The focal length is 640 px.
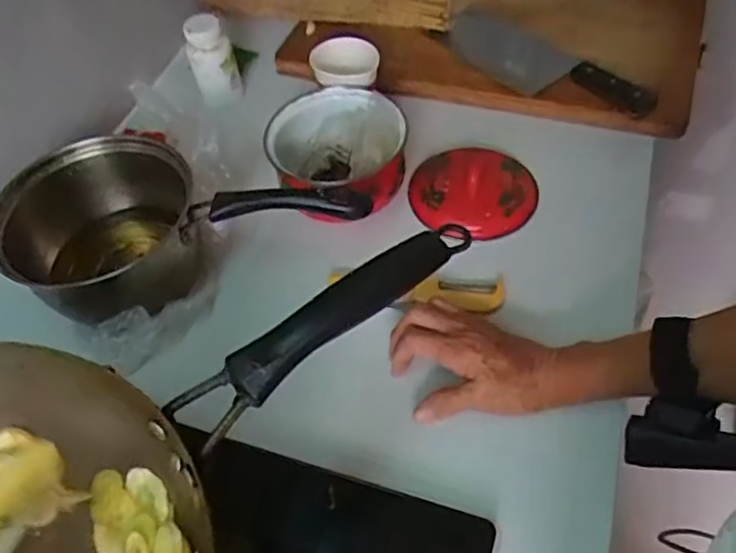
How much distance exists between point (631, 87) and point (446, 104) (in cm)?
20.4

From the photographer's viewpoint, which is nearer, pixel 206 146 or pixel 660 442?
pixel 660 442

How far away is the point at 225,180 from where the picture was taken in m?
0.616

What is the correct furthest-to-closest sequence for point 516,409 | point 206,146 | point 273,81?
point 273,81
point 206,146
point 516,409

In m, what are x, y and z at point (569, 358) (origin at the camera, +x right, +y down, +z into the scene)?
(0.152, 0.062, 0.483)

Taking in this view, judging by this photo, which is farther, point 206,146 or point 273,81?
point 273,81

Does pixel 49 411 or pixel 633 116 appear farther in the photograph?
pixel 633 116

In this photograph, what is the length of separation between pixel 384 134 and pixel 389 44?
0.231 m

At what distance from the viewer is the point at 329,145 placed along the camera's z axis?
67.6 cm

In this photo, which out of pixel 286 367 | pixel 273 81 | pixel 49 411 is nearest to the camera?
pixel 286 367

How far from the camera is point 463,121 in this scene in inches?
30.17

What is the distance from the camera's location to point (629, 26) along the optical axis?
2.920ft

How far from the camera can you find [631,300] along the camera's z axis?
1.064 meters

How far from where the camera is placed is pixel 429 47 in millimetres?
761

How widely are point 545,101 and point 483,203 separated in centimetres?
17.8

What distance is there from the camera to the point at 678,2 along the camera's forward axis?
2.835 ft

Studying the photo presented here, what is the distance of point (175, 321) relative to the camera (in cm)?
59.0

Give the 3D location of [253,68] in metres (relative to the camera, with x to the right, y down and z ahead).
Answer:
(-0.145, -0.263, 0.809)

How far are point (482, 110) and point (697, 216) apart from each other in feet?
2.029

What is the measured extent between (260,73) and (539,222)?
1.438ft

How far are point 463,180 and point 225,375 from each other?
0.363 metres

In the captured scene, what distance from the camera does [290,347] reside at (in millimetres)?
352

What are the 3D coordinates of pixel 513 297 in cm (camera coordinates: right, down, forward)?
(24.7, 3.6, 108.6)
